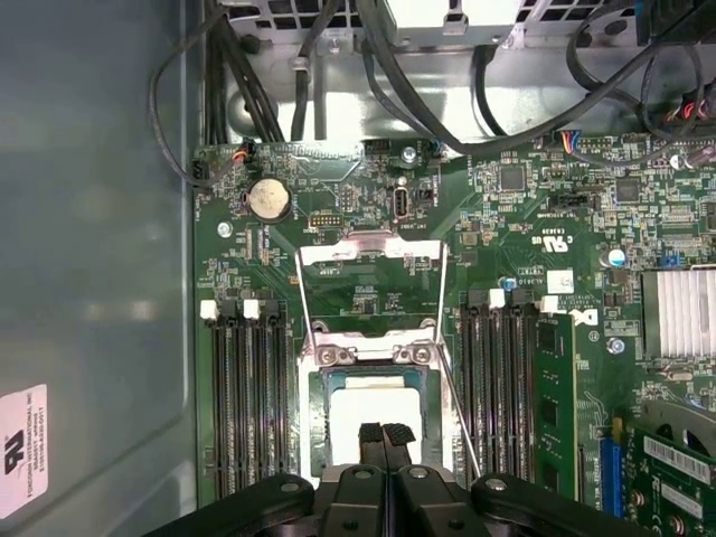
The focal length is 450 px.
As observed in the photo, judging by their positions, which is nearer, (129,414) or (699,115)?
(129,414)

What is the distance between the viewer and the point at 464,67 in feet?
0.785

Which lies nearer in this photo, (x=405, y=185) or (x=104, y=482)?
(x=104, y=482)

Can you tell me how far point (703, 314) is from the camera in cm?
21.1

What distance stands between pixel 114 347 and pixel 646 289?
0.239 metres

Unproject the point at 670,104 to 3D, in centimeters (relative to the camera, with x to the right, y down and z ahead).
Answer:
(16.9, -9.1, 23.6)

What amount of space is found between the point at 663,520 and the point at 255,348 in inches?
7.55

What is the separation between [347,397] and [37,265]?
139mm

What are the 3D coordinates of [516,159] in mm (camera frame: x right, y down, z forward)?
(82, -58, 225)

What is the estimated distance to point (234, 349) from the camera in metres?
0.221

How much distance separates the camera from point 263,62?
0.246 metres

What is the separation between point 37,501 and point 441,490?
0.357ft

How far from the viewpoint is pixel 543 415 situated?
0.674 feet

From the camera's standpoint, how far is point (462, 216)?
224 mm

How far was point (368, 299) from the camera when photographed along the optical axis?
0.224m

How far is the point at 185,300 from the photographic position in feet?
0.717
